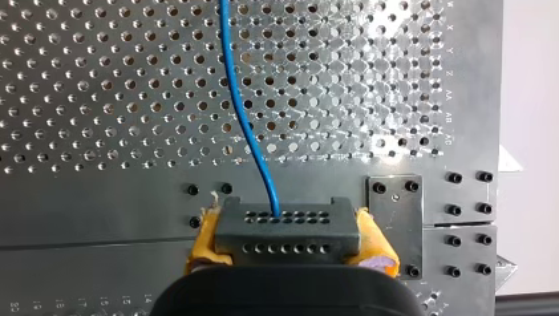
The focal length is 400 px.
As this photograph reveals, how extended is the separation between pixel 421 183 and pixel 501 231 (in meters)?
0.12

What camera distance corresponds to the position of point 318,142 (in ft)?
1.20

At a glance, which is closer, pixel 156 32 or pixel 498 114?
pixel 156 32

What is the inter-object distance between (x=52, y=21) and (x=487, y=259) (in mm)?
446

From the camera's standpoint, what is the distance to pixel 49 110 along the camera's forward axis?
348 millimetres

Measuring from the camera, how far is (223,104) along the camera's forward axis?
361 millimetres

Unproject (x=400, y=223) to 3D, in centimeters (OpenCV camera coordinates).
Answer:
(11.2, 6.1, 37.0)

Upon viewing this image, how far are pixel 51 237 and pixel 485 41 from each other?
16.80 inches

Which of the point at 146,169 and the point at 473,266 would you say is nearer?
the point at 146,169

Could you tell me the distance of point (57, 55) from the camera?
34.4cm

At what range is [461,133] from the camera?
0.37 meters

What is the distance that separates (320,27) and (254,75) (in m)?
0.07

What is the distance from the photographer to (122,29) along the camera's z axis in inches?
13.58

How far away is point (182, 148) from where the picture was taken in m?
0.36

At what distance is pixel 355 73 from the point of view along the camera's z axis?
360mm

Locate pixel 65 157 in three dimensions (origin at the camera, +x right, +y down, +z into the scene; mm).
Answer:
(-189, 0, 355)
